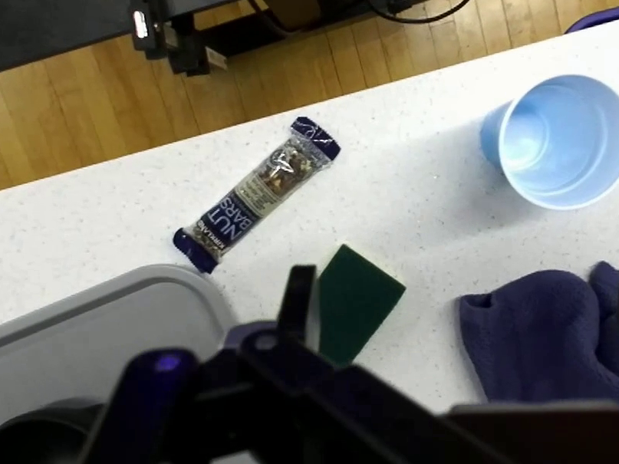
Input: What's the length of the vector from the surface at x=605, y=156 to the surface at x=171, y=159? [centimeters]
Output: I get 34.7 centimeters.
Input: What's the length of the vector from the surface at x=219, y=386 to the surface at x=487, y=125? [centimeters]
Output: I get 38.5 centimeters.
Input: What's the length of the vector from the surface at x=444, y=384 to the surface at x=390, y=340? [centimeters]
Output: I get 6.9 centimeters.
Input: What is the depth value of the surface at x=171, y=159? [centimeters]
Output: The camera is 49.4 centimeters from the surface at x=171, y=159.
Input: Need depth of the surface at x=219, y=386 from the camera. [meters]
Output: Close to 0.111 meters.
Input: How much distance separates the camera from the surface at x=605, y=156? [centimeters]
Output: The camera is 37.9 centimeters from the surface at x=605, y=156.
